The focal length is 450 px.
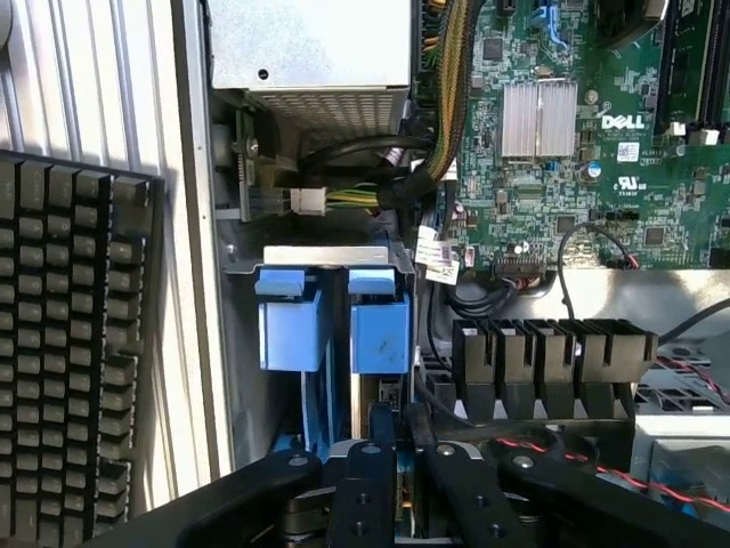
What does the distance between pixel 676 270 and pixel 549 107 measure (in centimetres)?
14.7

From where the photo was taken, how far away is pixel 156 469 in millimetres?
366

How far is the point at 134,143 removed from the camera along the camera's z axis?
0.314m

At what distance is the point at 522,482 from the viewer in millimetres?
95

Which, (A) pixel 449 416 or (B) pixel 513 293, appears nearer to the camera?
(A) pixel 449 416

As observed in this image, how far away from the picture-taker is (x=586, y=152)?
0.922 feet

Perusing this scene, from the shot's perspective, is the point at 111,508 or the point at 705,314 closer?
the point at 705,314

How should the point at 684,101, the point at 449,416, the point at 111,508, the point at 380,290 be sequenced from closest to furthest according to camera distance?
the point at 380,290
the point at 449,416
the point at 684,101
the point at 111,508

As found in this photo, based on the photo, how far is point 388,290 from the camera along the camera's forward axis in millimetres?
160

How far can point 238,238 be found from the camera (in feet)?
0.592

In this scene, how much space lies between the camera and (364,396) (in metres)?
0.178

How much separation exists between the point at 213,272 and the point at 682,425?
245mm

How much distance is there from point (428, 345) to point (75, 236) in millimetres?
245

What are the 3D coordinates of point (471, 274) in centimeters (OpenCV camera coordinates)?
(7.3, -0.3, 30.6)

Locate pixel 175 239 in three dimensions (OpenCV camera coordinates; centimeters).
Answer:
(-13.8, -2.9, 32.6)

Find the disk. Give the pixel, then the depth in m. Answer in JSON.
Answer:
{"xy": [379, 333], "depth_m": 0.166}

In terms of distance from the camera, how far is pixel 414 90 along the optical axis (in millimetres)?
277

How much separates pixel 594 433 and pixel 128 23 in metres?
0.383
